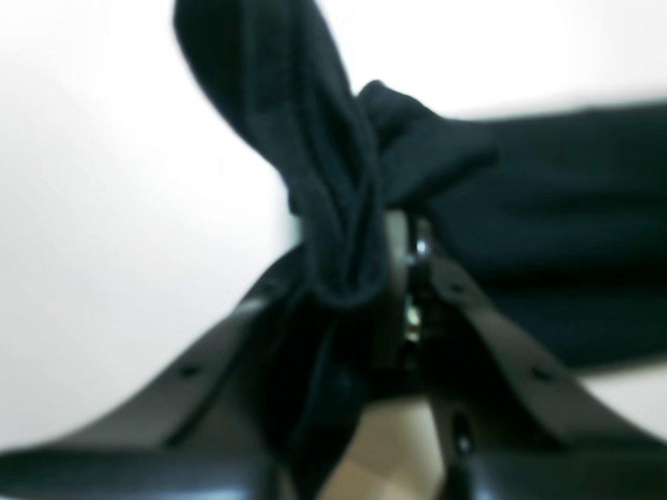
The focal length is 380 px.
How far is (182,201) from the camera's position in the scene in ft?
0.718

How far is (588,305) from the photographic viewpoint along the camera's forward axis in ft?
0.561

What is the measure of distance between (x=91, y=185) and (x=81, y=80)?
0.067 m

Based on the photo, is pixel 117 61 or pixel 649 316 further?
pixel 117 61

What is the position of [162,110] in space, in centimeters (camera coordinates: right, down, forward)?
(-9.8, -8.1, 22.8)

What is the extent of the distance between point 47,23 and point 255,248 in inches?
7.73

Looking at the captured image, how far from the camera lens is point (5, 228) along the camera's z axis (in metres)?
0.225

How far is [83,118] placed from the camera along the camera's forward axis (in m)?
0.232

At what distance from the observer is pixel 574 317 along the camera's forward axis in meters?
0.171

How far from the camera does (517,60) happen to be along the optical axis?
21.5 centimetres

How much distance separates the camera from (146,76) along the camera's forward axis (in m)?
0.233

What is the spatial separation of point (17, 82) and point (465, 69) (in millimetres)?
268

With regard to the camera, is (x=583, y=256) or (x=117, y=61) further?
(x=117, y=61)

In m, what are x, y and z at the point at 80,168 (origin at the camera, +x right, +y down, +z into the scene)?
(-0.143, -0.046, 0.227)

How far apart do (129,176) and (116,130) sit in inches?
1.17

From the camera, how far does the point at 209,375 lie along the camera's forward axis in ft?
0.207

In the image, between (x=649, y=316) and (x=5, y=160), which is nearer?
(x=649, y=316)

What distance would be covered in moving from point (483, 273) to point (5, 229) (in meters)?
0.259

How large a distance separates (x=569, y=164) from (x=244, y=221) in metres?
0.173

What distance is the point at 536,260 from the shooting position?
0.172m

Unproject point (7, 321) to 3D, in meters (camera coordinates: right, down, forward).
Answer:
(-0.174, 0.039, 0.215)
